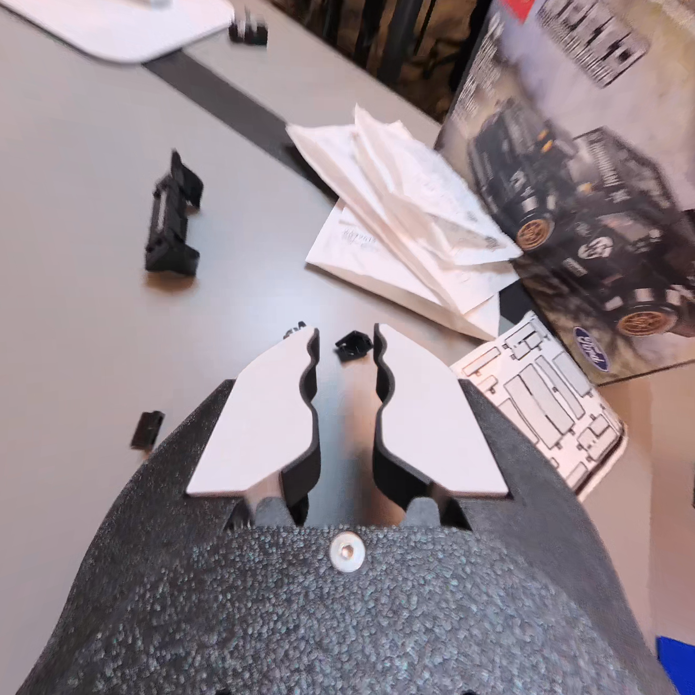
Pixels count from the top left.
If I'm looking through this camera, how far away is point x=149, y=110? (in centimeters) 21.5 centimeters
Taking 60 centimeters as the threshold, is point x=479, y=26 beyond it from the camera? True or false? true
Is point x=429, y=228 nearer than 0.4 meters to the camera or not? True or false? true
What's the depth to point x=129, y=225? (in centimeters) 17.5 centimeters
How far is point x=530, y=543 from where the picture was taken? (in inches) 2.1 inches
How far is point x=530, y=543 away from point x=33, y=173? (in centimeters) 28.4 centimeters
